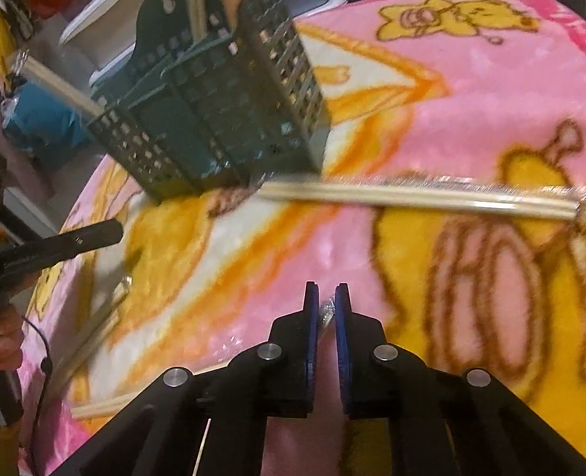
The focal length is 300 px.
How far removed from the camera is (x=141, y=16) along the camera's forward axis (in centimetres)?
17.4

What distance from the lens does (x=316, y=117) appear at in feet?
0.636

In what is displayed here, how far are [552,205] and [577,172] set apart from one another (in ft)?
0.121

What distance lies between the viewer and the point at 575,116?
0.111 meters

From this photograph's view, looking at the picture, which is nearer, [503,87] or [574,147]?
[574,147]

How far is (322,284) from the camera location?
150mm

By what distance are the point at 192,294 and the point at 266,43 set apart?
154mm

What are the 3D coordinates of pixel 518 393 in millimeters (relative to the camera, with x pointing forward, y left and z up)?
(82, -86, -64)

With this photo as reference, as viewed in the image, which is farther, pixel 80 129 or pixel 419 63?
pixel 80 129

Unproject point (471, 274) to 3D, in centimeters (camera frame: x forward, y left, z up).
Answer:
(11.8, -8.0, -1.8)

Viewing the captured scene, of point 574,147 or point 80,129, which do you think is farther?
point 80,129

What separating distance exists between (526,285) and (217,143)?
7.75 inches

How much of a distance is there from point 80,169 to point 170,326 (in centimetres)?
120.0

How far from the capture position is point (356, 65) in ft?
0.854

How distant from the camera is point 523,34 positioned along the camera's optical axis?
0.618ft

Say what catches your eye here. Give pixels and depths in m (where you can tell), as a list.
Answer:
- pink cartoon blanket (525, 92)
- dark green perforated utensil holder (230, 116): 0.170 m

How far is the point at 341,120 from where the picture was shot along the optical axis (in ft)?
0.708

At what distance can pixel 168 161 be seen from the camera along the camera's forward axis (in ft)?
0.709
